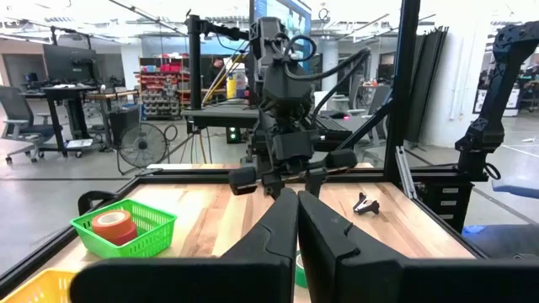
The basket at (137, 247) sideways from the fingers: how far?
(A) left 22.3 cm
(B) right 22.3 cm
A
What's the remaining forward stroke to the basket at (137, 247)?
(A) 25.5 cm
(B) 12.5 cm
A
For the hand to aim right at the basket at (137, 247), up or down according to its camera?
(A) down
(B) up
A
